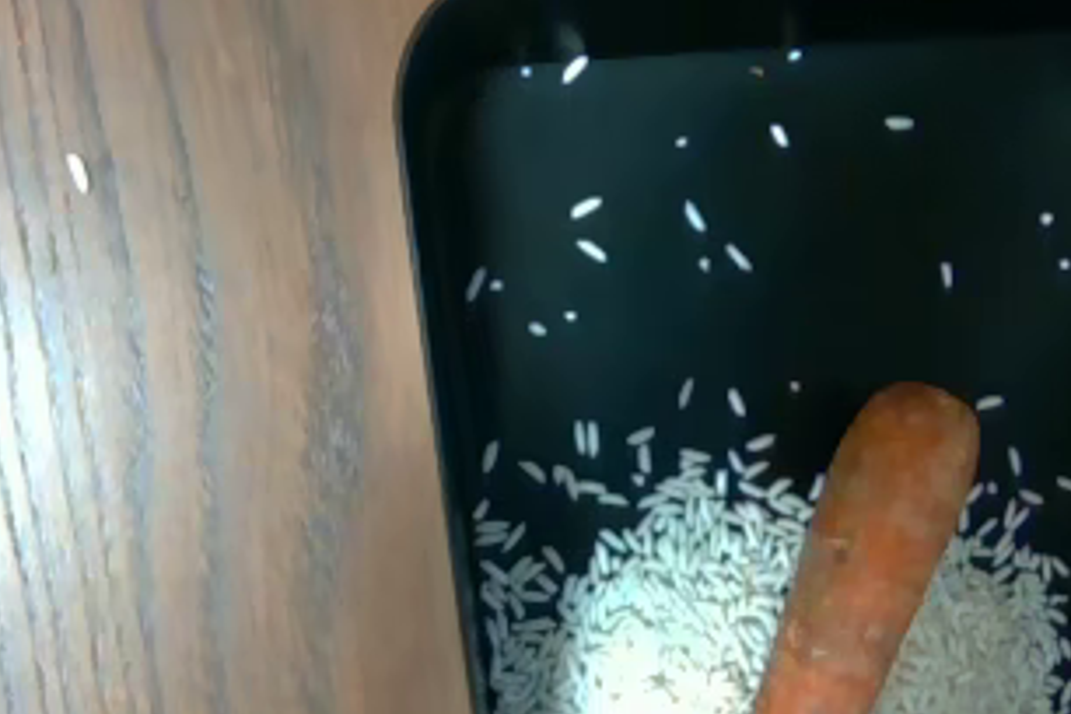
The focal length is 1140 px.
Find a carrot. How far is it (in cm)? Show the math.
Position in the image: (904, 470)
Opposite edges: (772, 663), (874, 700)
Apparent size = sqrt((874 - 772)^2 + (700 - 663)^2) = 109 px
Actual size ≈ 2.1 cm
Depth = focal length * actual size / apparent size = 1140 * 2.1 / 109 = 22.0 cm
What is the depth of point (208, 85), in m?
0.21
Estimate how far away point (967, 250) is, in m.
0.25
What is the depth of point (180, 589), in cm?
21.9
